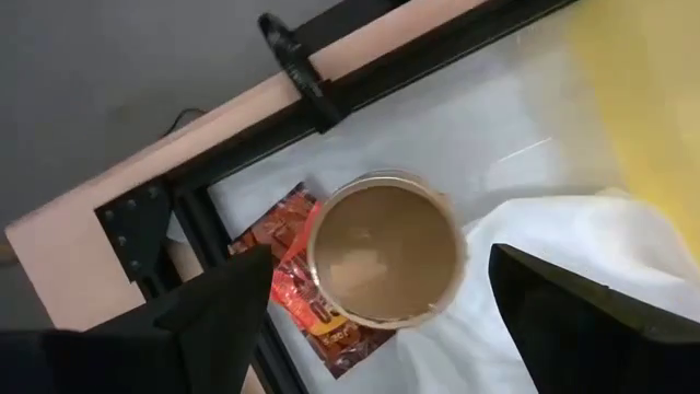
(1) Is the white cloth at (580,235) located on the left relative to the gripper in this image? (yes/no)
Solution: No.
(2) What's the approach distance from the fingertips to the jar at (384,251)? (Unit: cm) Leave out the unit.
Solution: 2.2
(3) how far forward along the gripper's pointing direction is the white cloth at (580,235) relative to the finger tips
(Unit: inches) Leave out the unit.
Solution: 2.8
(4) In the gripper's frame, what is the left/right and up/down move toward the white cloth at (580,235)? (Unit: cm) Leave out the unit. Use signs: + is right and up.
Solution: 10.9, -2.5
